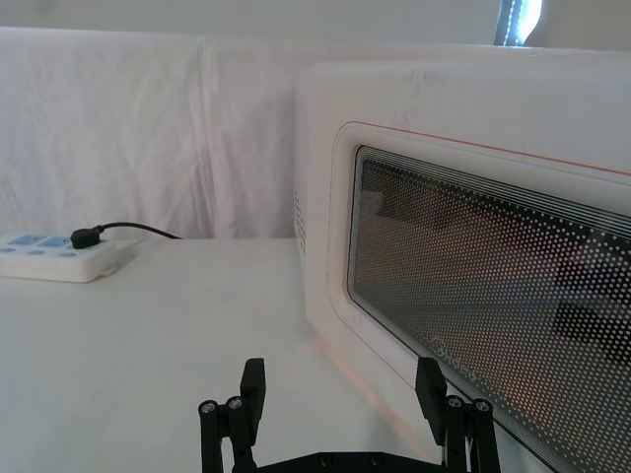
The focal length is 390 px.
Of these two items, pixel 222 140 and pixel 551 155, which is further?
pixel 222 140

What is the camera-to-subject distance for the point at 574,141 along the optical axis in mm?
149

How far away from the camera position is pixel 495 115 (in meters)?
0.176

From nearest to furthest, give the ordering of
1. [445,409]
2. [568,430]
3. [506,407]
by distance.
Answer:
[445,409]
[568,430]
[506,407]

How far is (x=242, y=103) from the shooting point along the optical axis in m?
0.618

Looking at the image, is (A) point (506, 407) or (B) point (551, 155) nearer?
(B) point (551, 155)

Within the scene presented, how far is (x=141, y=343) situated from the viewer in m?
0.371

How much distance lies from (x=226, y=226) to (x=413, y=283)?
49.0 centimetres

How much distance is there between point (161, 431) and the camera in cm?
27.8

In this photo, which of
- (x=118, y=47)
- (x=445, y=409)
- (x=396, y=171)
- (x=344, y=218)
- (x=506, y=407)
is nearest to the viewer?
(x=445, y=409)

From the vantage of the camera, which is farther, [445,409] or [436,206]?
[436,206]

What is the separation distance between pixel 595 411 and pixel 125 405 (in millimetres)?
304

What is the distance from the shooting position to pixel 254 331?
396mm

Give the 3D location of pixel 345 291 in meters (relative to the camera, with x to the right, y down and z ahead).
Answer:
(0.022, 0.046, 0.327)

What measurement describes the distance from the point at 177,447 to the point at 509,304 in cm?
23.3

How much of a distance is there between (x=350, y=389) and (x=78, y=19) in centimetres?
81.7

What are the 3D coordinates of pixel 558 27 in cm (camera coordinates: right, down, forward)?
(52.5, -46.1, 84.9)

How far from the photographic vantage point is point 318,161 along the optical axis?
0.322 metres

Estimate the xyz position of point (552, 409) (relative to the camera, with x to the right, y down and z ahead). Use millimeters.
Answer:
(107, 79, 177)

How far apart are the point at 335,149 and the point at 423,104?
0.095m

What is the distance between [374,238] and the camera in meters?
0.284

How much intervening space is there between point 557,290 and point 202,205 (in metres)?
0.589

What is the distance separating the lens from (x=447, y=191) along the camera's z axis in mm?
216
